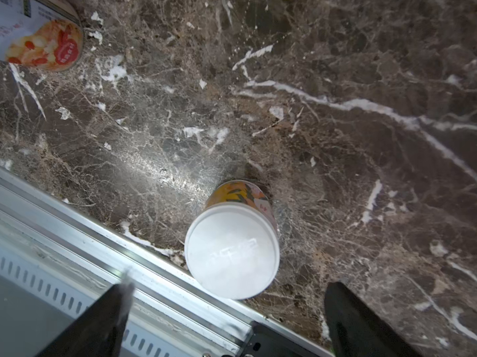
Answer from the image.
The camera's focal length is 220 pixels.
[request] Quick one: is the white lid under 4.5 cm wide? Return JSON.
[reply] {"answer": false}
